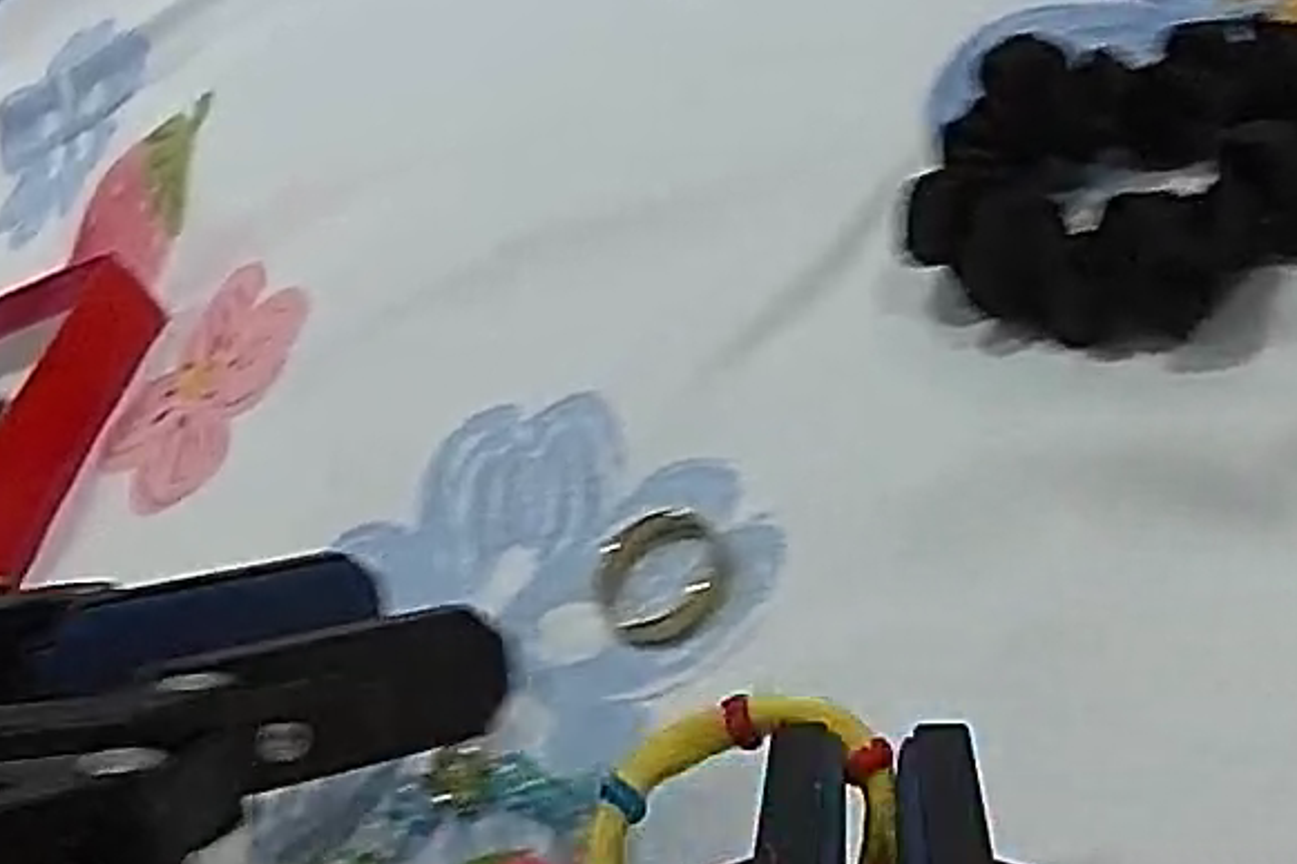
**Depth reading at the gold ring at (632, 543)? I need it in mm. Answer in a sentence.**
I'd estimate 233 millimetres.

